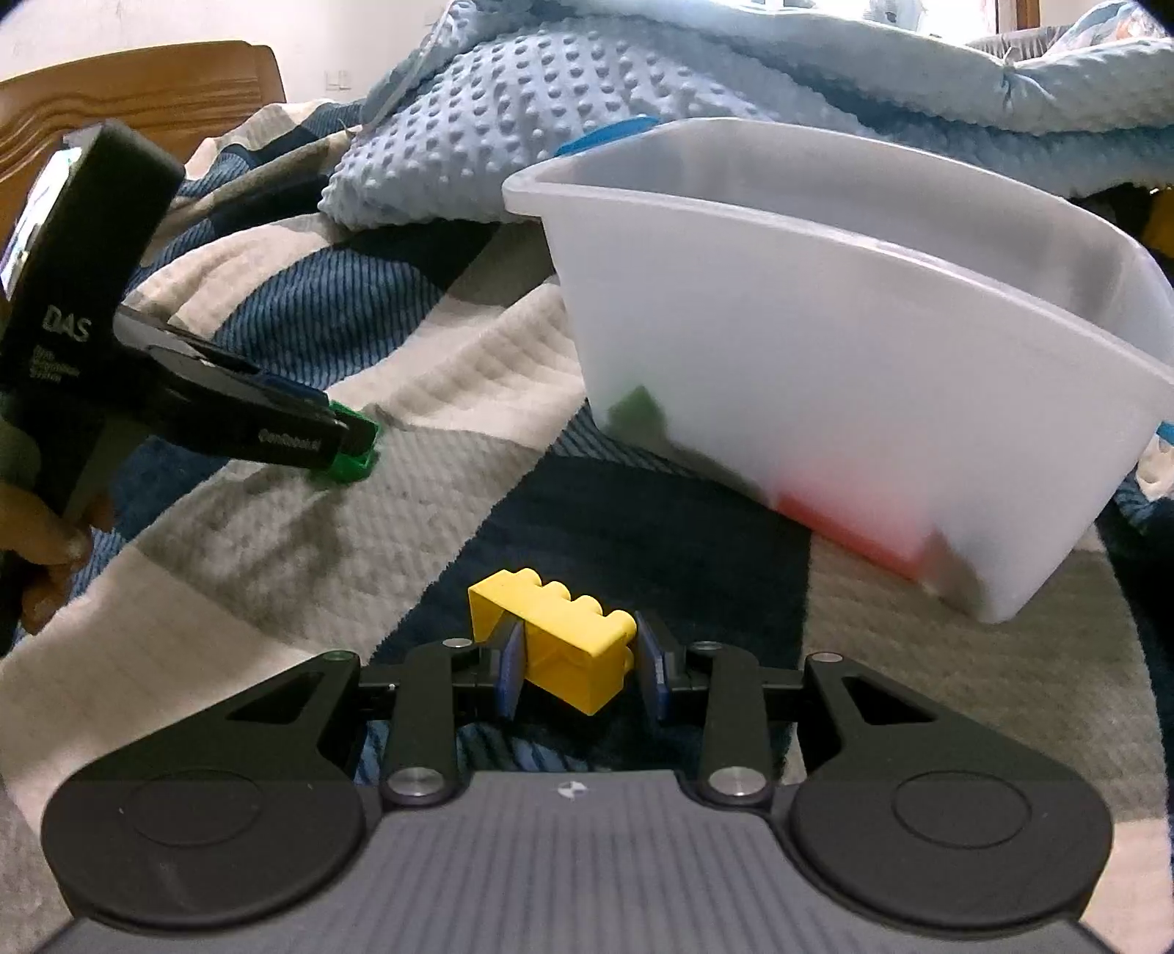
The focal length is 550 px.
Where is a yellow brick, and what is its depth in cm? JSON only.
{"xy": [566, 646], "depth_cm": 12.4}
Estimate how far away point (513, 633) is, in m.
0.12
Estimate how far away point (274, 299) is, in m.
0.34
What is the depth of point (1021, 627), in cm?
16.6
